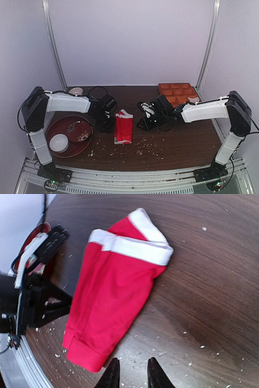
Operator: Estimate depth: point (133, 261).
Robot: 0.166 meters
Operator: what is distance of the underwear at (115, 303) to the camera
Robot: 0.170 meters
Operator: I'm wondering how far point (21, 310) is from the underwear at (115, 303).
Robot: 0.118 meters
